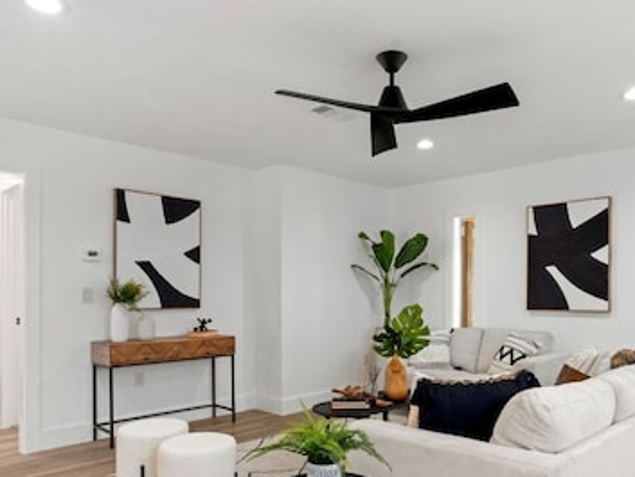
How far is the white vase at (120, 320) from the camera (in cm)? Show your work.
Edges: (119, 304), (117, 341)
Actual size ~ 31.0 cm
Size in pixels = sqrt((119 - 117)**2 + (341 - 304)**2) = 37 px
Focal length ~ 540 px
Distance from the camera = focal length * actual size / size in pixels = 540 * 31.0 / 37 = 452.4 cm
